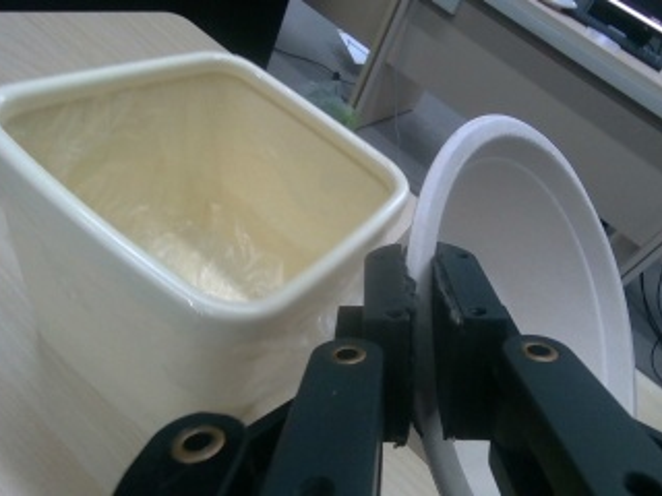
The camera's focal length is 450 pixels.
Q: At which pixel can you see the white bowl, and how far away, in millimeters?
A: (540, 257), 198 millimetres
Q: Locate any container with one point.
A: (185, 197)
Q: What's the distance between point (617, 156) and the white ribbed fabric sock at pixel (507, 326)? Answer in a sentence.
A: I don't see any white ribbed fabric sock in this image.
